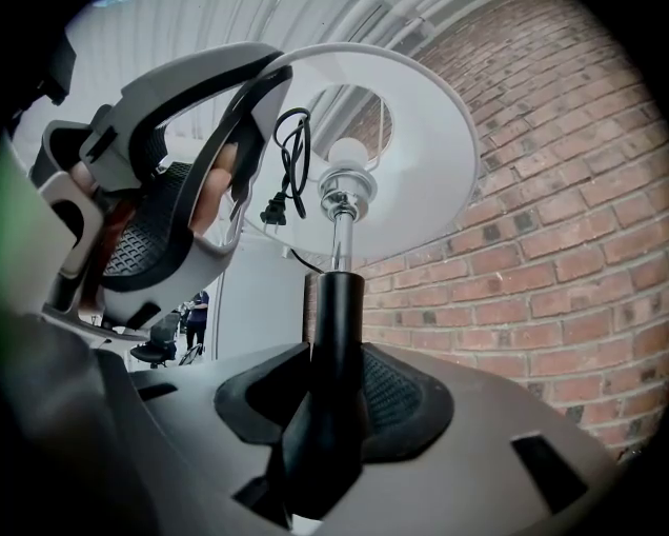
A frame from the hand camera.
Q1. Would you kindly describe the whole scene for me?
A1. A lamp with a white shade, a bulb and a black and chrome stem is seen up close between the gripper's fingers, with its cord and plug hanging beside it. Another grey and black gripper-like device is at the left, with someone's fingers visible through it. A brick wall curves up the right side, and a white ribbed ceiling is overhead.

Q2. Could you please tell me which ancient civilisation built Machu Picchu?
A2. The Inca civilisation

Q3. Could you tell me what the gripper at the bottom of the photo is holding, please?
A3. The black stem of a lamp

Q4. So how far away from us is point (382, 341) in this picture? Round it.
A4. 51 centimeters

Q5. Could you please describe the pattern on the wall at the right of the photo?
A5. The wall has rows of staggered reddish bricks separated by lighter mortar lines.

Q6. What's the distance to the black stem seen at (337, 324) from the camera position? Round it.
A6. 10 centimeters

